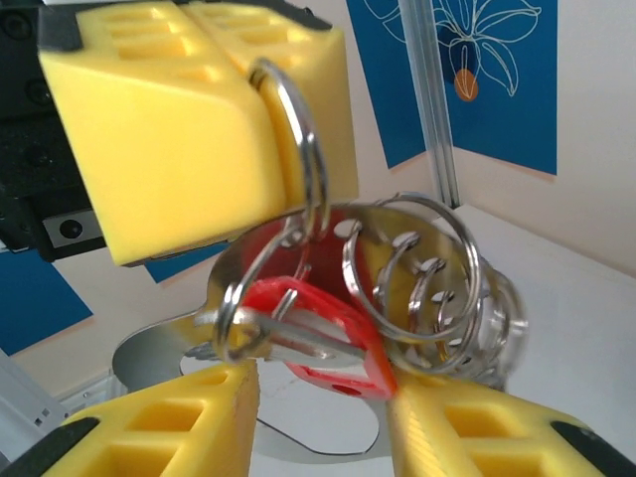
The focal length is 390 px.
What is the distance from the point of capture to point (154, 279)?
2.381 ft

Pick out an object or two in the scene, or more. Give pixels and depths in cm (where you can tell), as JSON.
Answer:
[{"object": "keyring", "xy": [164, 353]}, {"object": "round wire ring", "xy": [303, 139]}, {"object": "key", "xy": [328, 343], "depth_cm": 6.7}]

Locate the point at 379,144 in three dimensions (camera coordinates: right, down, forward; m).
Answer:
(0.130, -0.193, 0.803)

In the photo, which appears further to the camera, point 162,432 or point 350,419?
point 350,419

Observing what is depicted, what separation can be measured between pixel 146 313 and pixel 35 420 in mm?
359

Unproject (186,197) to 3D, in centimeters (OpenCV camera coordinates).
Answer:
(-1.8, -0.6, 5.4)

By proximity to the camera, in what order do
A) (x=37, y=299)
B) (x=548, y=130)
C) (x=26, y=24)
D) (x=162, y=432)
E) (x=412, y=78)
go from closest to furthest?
(x=162, y=432), (x=26, y=24), (x=548, y=130), (x=37, y=299), (x=412, y=78)

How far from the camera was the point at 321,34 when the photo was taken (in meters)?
0.070

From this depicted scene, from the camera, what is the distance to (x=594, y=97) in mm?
507

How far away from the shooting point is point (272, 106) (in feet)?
0.155

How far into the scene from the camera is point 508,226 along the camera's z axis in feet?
2.470

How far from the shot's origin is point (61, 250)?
0.390ft

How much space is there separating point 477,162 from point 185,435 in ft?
2.689

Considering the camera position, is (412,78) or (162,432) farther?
(412,78)

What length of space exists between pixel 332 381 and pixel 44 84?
0.328 feet

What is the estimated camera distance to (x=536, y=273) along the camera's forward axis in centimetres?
63.1

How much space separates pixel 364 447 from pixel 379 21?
694 millimetres

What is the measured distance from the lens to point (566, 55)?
51.6 cm
